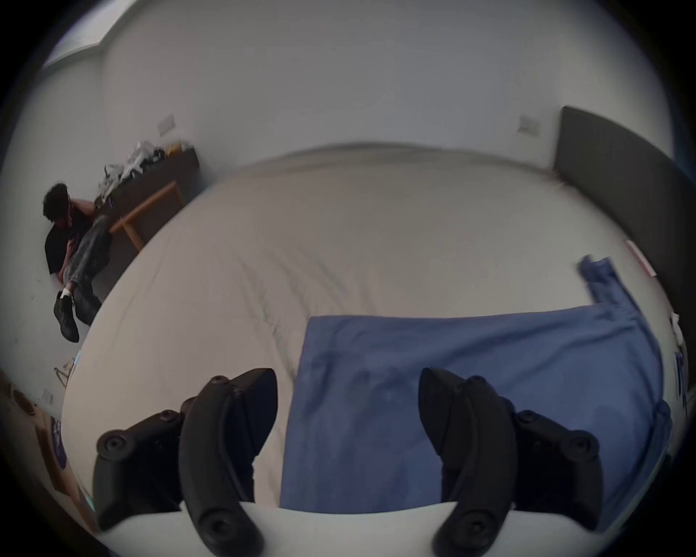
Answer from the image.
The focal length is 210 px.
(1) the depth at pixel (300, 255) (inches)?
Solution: About 12.6 inches
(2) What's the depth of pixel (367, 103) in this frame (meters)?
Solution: About 0.750 meters
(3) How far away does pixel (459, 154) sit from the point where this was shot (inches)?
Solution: About 30.3 inches
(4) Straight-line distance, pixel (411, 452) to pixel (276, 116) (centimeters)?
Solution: About 126.1 centimeters
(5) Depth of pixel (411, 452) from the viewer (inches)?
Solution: About 4.9 inches
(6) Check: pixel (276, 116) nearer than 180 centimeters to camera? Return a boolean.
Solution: True
